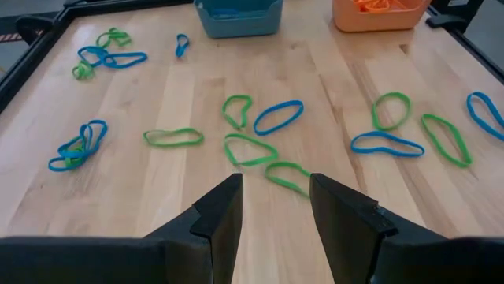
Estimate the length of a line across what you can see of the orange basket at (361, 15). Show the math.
Actual size ≈ 13.7 cm
Edges: (333, 15), (421, 15)
Size in pixels = 421 − 333 = 88 px
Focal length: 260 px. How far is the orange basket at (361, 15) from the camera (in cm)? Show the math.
Depth = focal length × actual size / size in pixels = 260 × 13.7 / 88 = 40.5 cm
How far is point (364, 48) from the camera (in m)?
0.409
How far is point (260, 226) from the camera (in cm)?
24.6
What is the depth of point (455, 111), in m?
0.313
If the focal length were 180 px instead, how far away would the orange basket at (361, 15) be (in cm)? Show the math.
Depth = focal length × actual size / size in pixels = 180 × 13.7 / 88 = 28.0 cm
